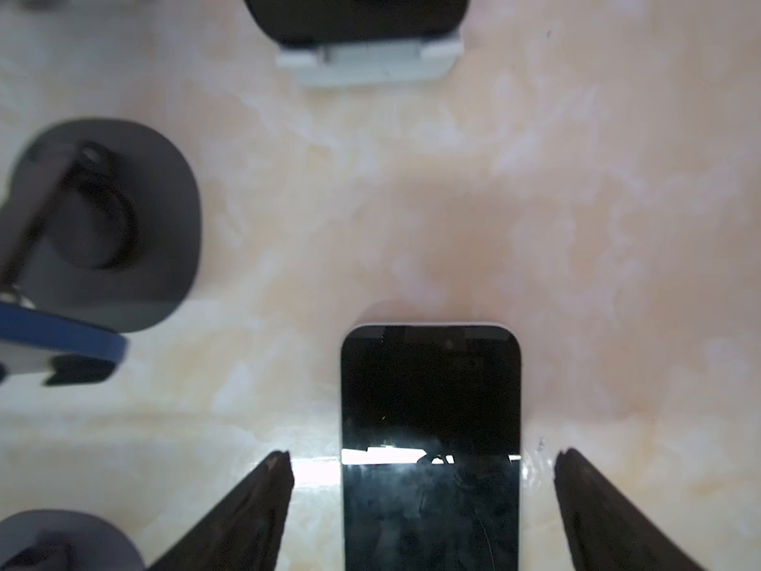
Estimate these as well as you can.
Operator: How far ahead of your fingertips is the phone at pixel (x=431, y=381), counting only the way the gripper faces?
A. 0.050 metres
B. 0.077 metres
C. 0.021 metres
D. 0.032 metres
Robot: D.
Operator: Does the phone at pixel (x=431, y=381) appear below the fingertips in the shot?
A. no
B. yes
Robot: A.
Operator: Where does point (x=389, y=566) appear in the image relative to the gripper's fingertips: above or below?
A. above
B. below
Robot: B.
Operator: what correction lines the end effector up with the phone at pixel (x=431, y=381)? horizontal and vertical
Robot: right 0.004 metres, up 0.003 metres
